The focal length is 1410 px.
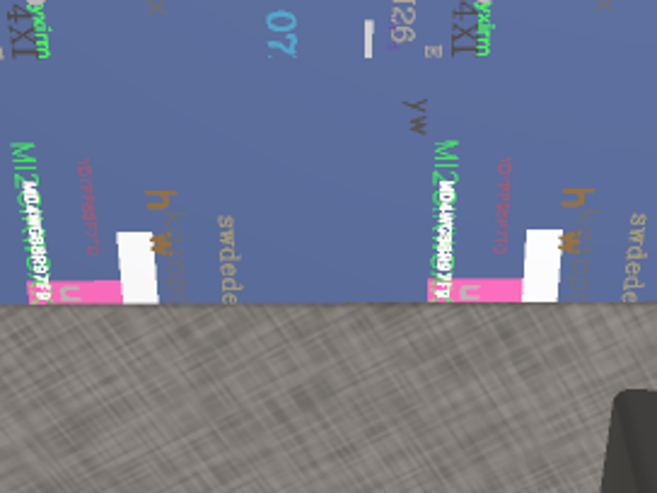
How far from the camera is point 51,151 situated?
0.860 ft

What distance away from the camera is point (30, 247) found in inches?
10.70

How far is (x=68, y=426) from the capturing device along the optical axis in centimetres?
30.4

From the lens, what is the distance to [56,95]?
25.7 centimetres

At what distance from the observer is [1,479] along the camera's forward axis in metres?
0.31

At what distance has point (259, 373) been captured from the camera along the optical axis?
29.7 centimetres

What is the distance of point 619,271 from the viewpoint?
27.4cm

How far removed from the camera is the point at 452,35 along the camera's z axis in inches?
9.87
